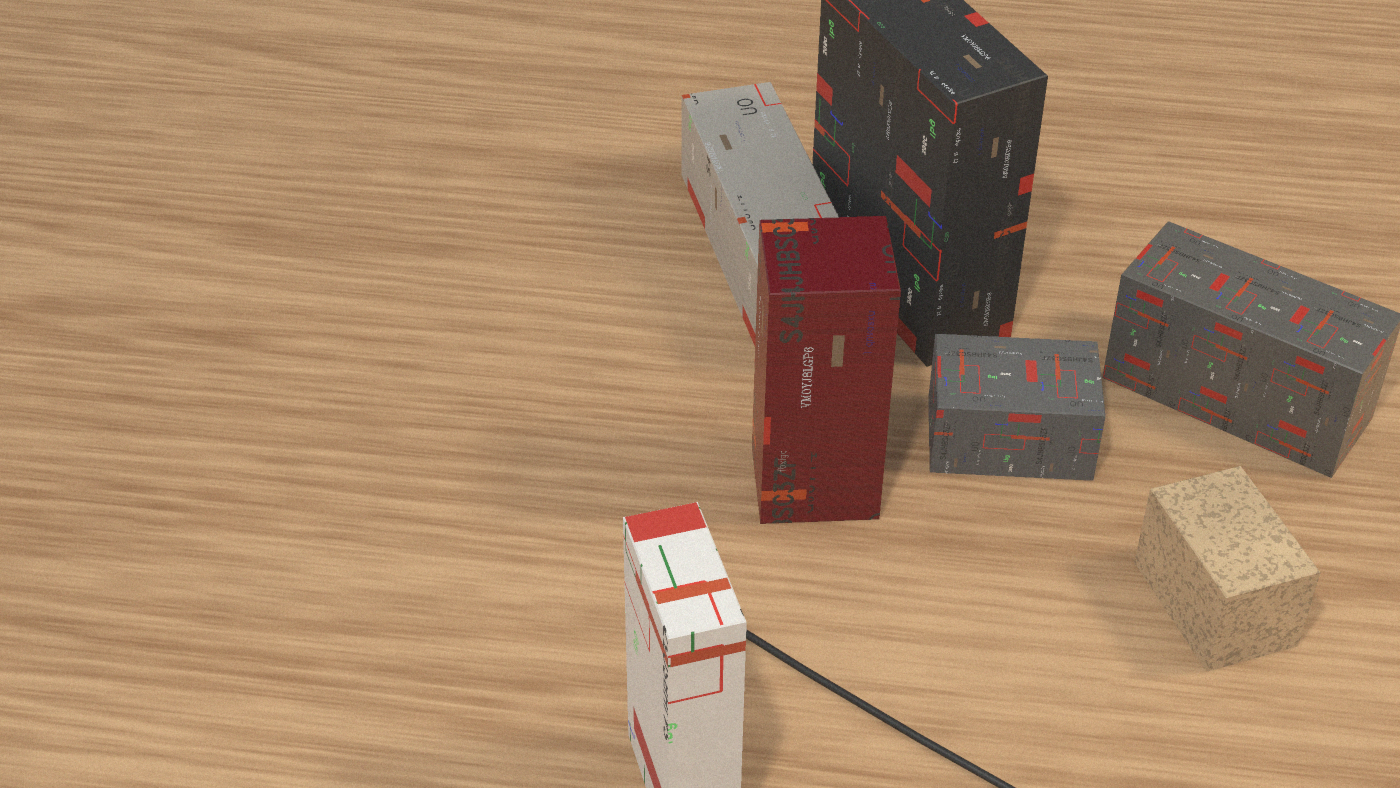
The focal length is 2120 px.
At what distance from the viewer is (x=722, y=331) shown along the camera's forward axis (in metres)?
1.405

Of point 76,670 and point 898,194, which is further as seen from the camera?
point 898,194

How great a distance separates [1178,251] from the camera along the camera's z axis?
4.364 ft

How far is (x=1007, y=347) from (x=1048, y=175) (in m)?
0.264

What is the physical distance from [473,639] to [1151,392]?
18.28 inches

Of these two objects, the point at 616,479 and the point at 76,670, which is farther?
the point at 616,479

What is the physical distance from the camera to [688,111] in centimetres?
146.9

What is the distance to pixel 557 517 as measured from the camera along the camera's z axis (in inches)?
50.38

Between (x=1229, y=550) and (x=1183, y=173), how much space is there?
0.439 meters

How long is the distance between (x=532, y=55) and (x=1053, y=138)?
15.92 inches

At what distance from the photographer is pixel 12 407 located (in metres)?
1.347

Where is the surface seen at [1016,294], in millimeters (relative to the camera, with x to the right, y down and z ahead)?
(205, -65, 1377)

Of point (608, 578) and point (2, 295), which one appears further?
point (2, 295)

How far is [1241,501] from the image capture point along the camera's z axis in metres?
1.204

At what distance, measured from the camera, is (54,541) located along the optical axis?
1262mm

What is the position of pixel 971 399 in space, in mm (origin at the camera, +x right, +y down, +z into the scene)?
(163, 3, 1276)

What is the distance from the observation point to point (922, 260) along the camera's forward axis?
133.8 cm

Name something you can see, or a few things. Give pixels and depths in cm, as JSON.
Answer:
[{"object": "box", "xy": [1225, 568], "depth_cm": 116.7}]
